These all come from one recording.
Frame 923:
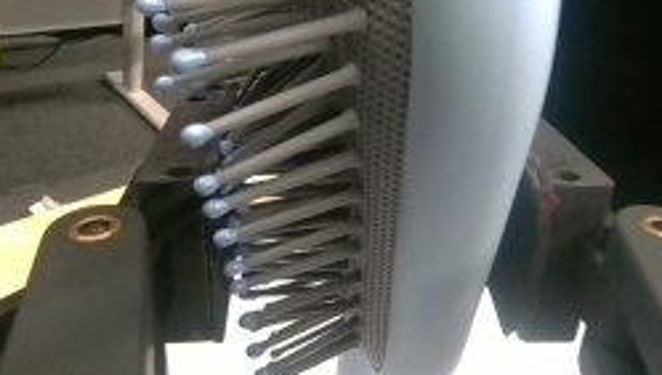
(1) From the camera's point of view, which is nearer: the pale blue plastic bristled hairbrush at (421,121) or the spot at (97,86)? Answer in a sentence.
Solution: The pale blue plastic bristled hairbrush at (421,121) and the spot at (97,86) differ in depth, and the closer of them is the pale blue plastic bristled hairbrush at (421,121).
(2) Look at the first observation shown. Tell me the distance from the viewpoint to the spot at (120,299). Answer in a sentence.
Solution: The distance between the lens and the spot at (120,299) is 6.4 cm.
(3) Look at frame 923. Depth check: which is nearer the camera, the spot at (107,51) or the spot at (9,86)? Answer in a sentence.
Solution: From the camera's viewpoint, the closer of the spot at (107,51) and the spot at (9,86) is the spot at (9,86).
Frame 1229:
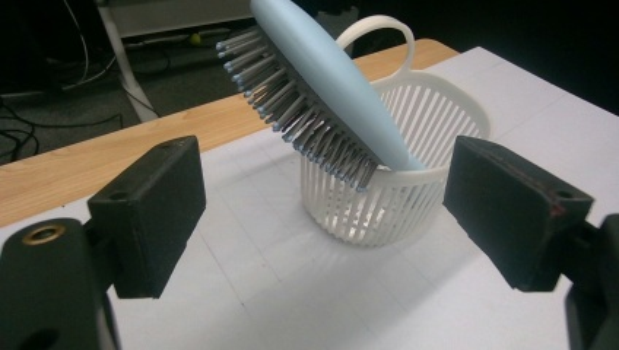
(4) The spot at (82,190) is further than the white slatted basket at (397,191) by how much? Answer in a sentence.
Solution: Compared with the white slatted basket at (397,191), the spot at (82,190) is farther from the lens by 9.4 cm.
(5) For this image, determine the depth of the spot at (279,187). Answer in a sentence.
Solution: From the viewpoint of this photo, the spot at (279,187) is 28.8 cm away.
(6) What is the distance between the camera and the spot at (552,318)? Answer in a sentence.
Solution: Relative to the camera, the spot at (552,318) sits at a depth of 22.8 cm.
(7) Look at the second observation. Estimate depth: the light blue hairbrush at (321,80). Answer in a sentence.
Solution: The light blue hairbrush at (321,80) appears at a camera distance of 11.0 cm.
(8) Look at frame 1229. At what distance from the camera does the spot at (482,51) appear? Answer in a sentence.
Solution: The estimated depth of the spot at (482,51) from the camera is 51.4 cm.
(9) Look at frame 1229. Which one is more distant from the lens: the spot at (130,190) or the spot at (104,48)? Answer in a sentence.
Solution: Given the spot at (130,190) and the spot at (104,48), the farther one from the lens is the spot at (104,48).
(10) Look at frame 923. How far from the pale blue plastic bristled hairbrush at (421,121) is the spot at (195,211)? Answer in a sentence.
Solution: The estimated distance from the pale blue plastic bristled hairbrush at (421,121) to the spot at (195,211) is 3.5 cm.
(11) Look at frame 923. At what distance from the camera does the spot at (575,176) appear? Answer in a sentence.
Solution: Seen from the camera, the spot at (575,176) lies at a depth of 8.6 cm.
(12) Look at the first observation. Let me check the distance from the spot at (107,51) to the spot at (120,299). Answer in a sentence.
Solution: The real-world distance between the spot at (107,51) and the spot at (120,299) is approximately 216.0 cm.
